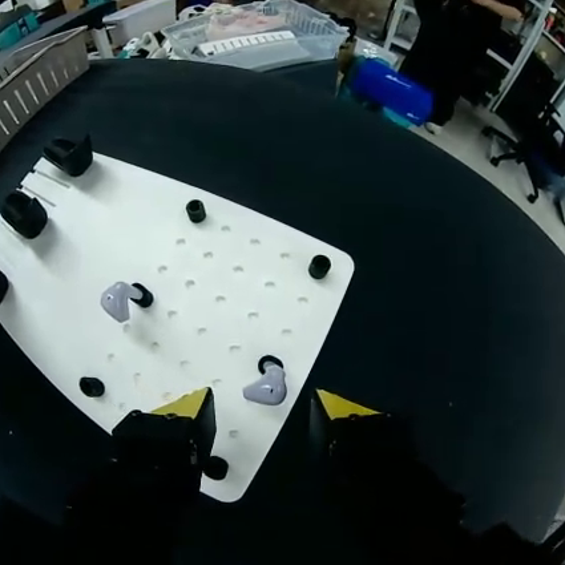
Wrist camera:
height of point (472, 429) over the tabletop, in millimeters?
about 0 mm

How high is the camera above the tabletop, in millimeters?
about 154 mm

